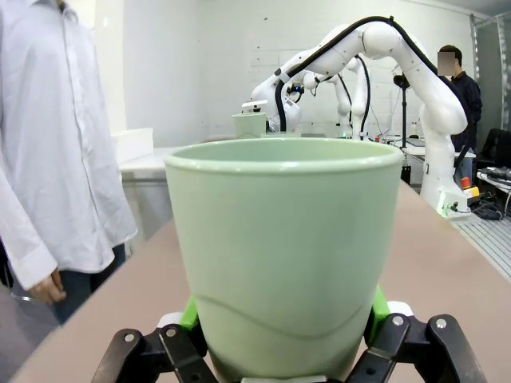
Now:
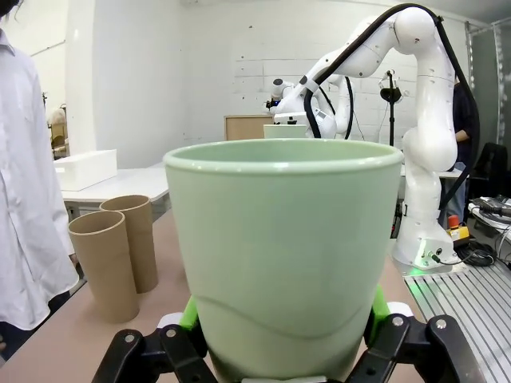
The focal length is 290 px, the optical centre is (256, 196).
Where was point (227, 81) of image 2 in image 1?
[243, 71]
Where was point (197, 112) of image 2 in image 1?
[214, 100]
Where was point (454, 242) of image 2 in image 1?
[468, 199]
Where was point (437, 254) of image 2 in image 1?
[455, 206]
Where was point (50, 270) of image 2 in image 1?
[113, 219]
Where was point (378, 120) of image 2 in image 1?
[389, 107]
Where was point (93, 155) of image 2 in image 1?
[130, 131]
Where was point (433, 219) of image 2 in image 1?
[449, 176]
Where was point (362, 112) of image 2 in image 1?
[375, 99]
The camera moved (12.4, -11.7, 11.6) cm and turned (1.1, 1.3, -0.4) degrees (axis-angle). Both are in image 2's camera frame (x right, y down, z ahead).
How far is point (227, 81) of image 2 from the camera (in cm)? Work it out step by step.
In image 1: (243, 71)
Lens distortion: too large to triangulate
Estimated depth ≈ 328.8 cm
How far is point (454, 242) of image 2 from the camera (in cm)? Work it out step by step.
In image 1: (468, 199)
Lens distortion: too large to triangulate
Estimated depth ≈ 79.9 cm
